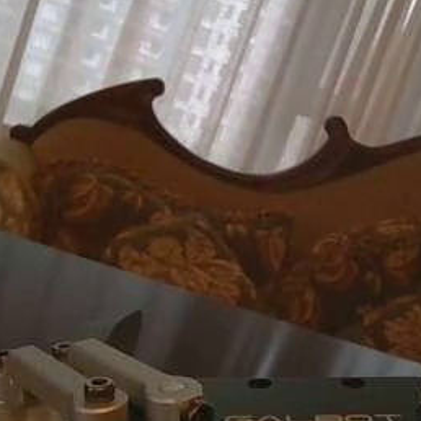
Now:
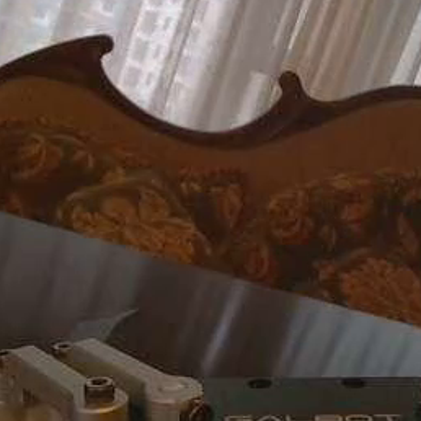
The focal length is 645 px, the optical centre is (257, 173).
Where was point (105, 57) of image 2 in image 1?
[155, 100]
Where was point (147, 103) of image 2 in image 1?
[195, 145]
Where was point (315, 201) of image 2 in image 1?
[360, 246]
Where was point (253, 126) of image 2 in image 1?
[299, 169]
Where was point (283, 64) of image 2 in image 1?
[329, 109]
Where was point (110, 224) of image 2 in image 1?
[157, 264]
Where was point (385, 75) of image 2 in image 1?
out of view
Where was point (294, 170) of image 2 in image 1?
[339, 214]
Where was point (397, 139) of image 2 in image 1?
out of view
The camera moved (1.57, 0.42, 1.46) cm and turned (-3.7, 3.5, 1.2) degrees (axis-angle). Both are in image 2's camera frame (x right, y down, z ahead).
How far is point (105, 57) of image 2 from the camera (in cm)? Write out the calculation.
Match in image 1: (155, 100)
Lens distortion: small
With the camera's turn undone = (155, 100) rotated by (3.7, -3.5, -1.2) degrees = (111, 59)
Parallax in x = 111 - 105 = 6 px, too small to triangulate
Depth by eye ~ 185.9 cm
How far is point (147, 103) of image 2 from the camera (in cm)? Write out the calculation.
Match in image 1: (195, 145)
Lens distortion: small
With the camera's turn undone = (195, 145) rotated by (3.7, -3.5, -1.2) degrees = (154, 104)
Parallax in x = 154 - 147 = 7 px, too small to triangulate
Depth by eye ~ 247.3 cm
